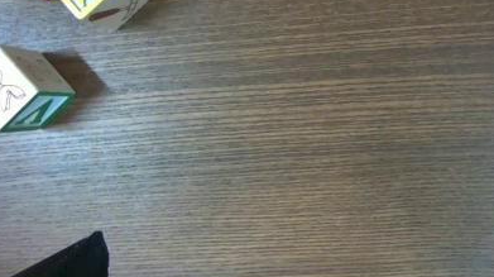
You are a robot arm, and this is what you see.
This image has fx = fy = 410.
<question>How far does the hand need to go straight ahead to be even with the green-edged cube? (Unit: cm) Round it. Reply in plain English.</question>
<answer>Roughly 10 cm ahead of the tips.</answer>
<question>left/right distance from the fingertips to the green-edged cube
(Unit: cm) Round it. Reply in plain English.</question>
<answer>Maybe 14 cm to the left.</answer>
